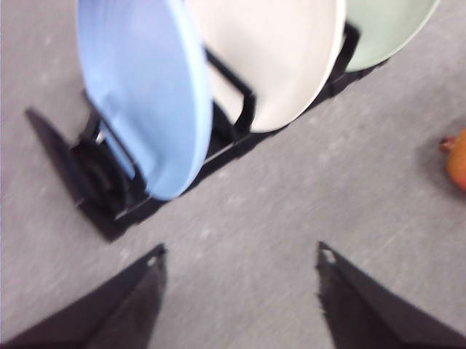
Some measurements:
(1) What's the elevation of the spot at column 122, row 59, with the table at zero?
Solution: ~8.7 cm.
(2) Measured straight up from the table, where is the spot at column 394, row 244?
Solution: ~0.0 cm.
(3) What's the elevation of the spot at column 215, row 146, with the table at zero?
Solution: ~2.2 cm.
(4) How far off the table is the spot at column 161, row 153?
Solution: ~3.8 cm.
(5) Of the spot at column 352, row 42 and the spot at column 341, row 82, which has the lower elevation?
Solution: The spot at column 341, row 82.
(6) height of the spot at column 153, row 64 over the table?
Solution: ~11.3 cm.
